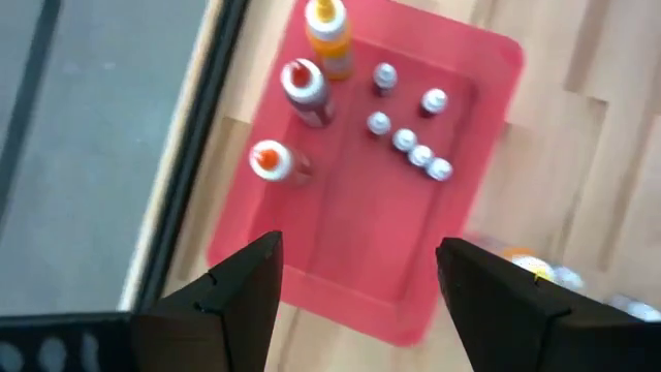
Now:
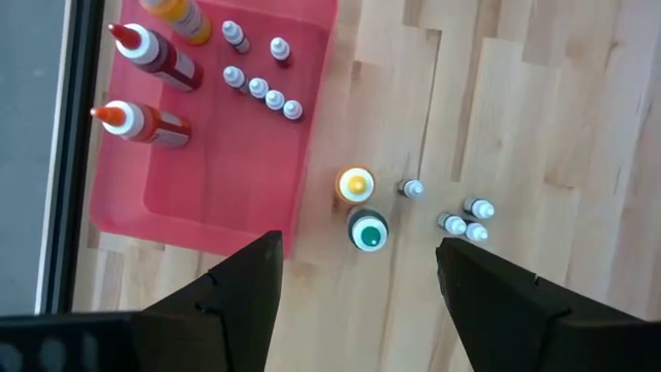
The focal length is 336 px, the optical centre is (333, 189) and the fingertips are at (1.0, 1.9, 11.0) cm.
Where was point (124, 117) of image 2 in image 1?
[278, 161]
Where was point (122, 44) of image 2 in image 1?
[290, 82]
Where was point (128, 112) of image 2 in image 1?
[283, 156]
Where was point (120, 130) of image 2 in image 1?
[270, 175]
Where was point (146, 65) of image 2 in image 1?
[304, 105]
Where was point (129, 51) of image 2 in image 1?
[296, 89]
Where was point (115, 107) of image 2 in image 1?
[270, 150]
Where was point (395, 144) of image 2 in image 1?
[536, 218]
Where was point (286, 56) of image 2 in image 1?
[441, 109]
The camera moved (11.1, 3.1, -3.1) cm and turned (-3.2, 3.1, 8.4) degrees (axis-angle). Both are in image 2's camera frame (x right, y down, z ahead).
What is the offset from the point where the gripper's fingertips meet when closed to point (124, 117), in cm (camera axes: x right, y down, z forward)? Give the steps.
In image 1: (278, 161)
Lens distortion: small
Without the rotation = (278, 161) rotated by (3.2, -3.1, -8.4) degrees = (254, 151)
Parallax in x = 254 - 124 = 130 px
Pixels from centre = 254 - 333 = -79 px
Depth = (focal length * move right - pixels from centre * move ahead) / parallax = (336 * 11.1 - (-79) * (-3.1)) / 130 = (3729.6 - 244.9) / 130 = 3484.7 / 130 = 26.8 cm
Right of the camera: about -16.9 cm
Down from the camera: about -5.8 cm
From the fingertips = (right, down, depth) - fingertips = (-16.9, -5.8, 26.8) - (1.0, 1.9, 11.0) = (-17.9, -7.7, 15.8) cm
Between the fingers? no
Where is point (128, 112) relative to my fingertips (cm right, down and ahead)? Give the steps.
In image 1: (283, 156)
Lens distortion: small
Without the rotation = (283, 156) rotated by (3.2, -3.1, -8.4) degrees = (258, 146)
Parallax in x = 258 - 128 = 130 px
Pixels from centre = 258 - 333 = -75 px
Depth = (focal length * move right - pixels from centre * move ahead) / parallax = (336 * 11.1 - (-75) * (-3.1)) / 130 = (3729.6 - 232.5) / 130 = 3497.1 / 130 = 26.9 cm
Right of the camera: about -16.6 cm
Down from the camera: about -6.2 cm
From the fingertips = (right, down, depth) - fingertips = (-16.6, -6.2, 26.9) - (1.0, 1.9, 11.0) = (-17.6, -8.1, 15.9) cm
Between the fingers? no
